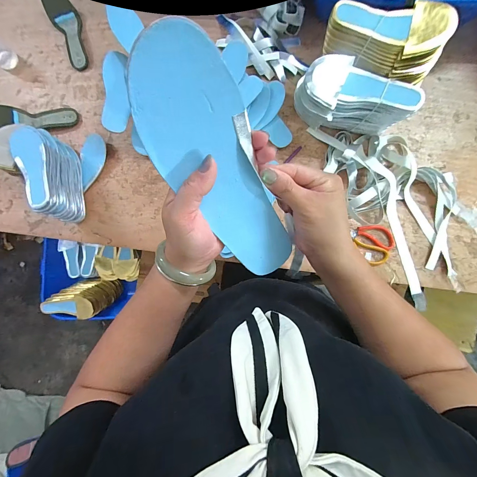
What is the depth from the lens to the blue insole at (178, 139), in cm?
23.9
